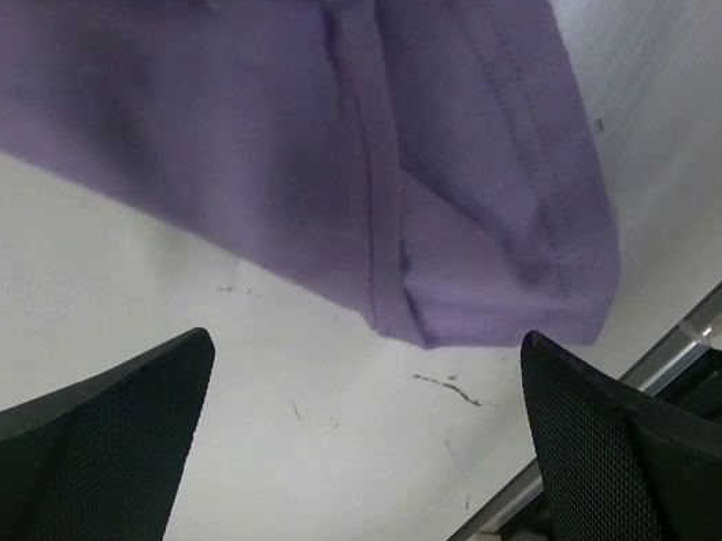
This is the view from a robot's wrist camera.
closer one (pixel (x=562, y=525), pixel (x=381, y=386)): pixel (x=562, y=525)
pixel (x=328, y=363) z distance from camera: 8.3 in
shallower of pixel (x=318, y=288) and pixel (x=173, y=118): pixel (x=173, y=118)
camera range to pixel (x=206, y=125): 5.5 in
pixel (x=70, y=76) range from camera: 5.1 in
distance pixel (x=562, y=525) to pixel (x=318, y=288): 4.1 in
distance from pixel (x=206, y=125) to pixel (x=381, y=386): 5.1 in
